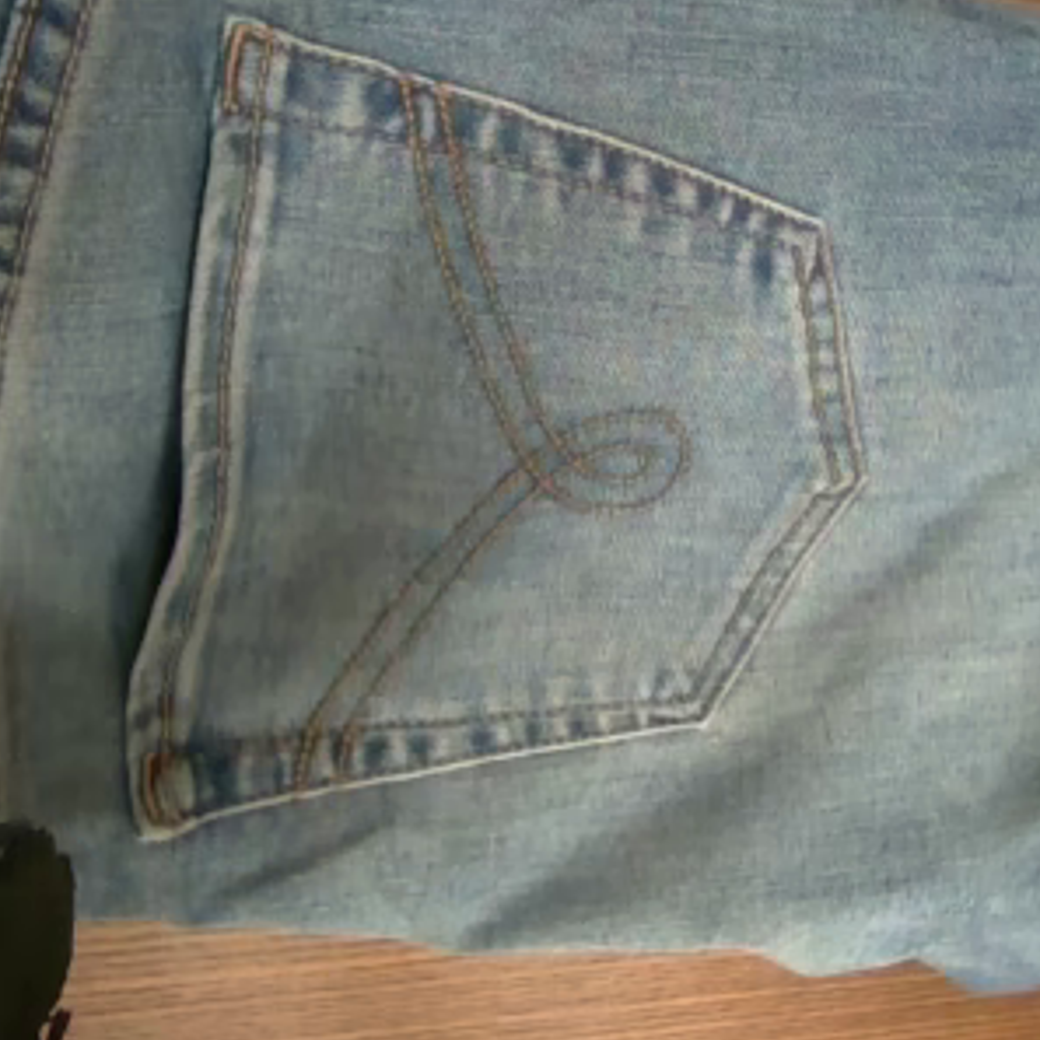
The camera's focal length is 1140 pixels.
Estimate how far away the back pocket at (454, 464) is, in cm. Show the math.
Physical size ≈ 14.2 cm
Edges: (187, 426), (835, 520)
Size in pixels = √((835 − 187)² + (520 − 426)²) = 655 px
Depth = focal length × physical size ÷ size in pixels = 1140 × 14.2 ÷ 655 = 24.7 cm
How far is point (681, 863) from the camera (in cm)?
24.2
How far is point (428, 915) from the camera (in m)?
0.226
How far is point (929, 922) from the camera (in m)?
0.256
